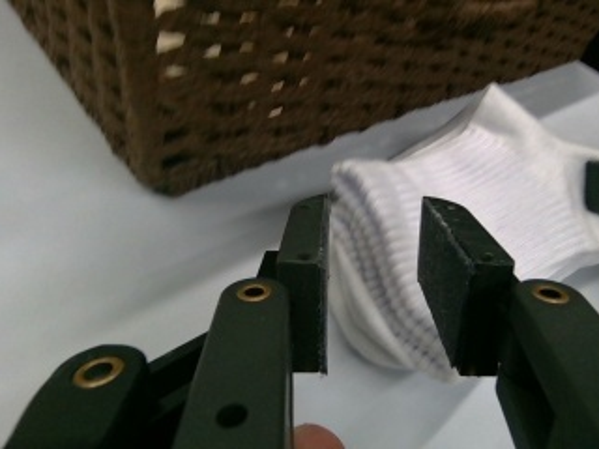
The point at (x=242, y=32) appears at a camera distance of 130 millimeters.
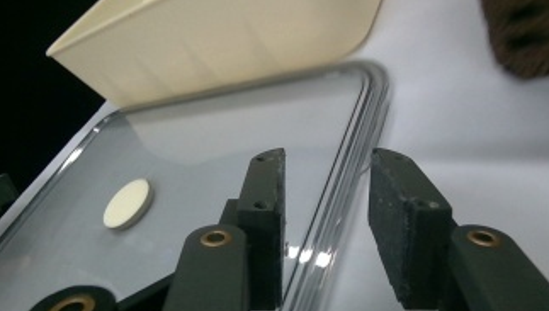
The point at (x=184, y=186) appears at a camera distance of 221 millimeters.
